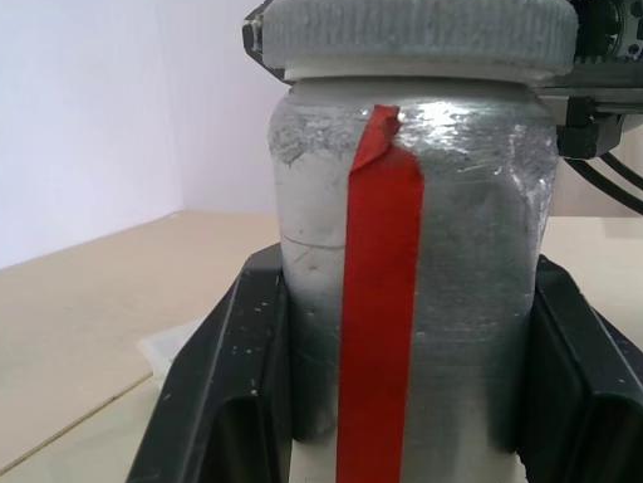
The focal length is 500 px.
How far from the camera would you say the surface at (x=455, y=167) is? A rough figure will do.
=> Somewhere near 6 cm.
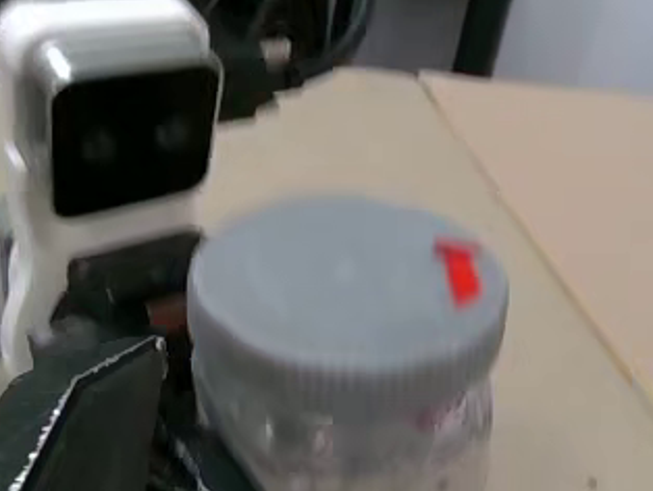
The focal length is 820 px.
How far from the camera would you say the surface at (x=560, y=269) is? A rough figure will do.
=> Somewhere near 47 cm.
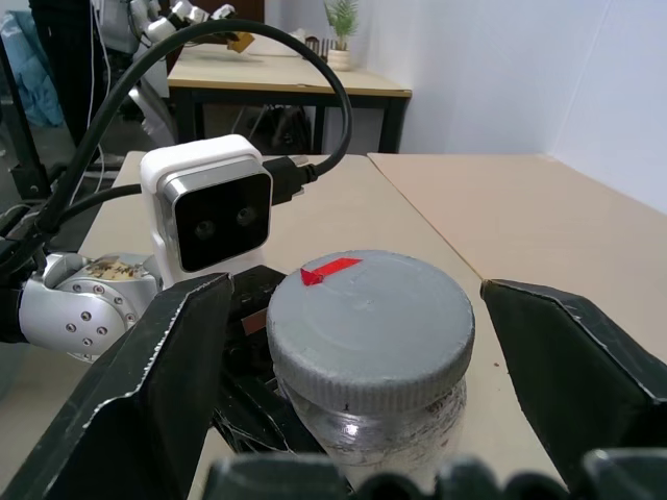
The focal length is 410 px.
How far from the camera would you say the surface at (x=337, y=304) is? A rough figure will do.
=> Somewhere near 10 cm.
